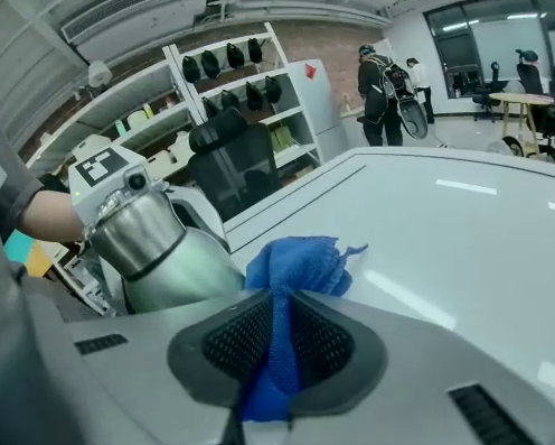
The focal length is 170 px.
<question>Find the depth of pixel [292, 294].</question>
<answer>Approximately 10.2cm.</answer>
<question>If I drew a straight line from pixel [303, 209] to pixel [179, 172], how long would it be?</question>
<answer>Approximately 181.2cm.</answer>
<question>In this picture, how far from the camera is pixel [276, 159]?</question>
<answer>Approximately 166.4cm.</answer>
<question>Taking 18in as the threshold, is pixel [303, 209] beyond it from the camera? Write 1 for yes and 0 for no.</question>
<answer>0</answer>
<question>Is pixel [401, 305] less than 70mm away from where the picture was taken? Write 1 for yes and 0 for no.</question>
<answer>0</answer>
